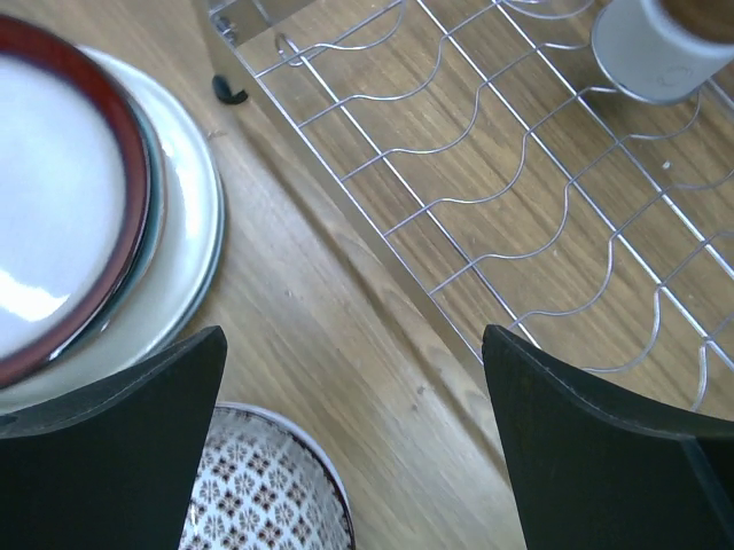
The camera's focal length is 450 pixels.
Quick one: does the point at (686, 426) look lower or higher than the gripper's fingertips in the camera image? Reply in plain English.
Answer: The point at (686, 426) is lower in the camera image.
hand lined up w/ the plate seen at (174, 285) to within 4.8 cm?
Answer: no
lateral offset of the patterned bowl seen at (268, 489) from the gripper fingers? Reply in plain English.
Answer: The left-right offset of the patterned bowl seen at (268, 489) with respect to the end effector is 4.4 cm left.
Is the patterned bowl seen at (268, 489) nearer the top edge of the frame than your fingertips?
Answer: No.
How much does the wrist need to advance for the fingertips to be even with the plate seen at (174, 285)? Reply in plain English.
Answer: In the gripper's forward direction, the gap from the tips to the plate seen at (174, 285) measures 7.1 cm.
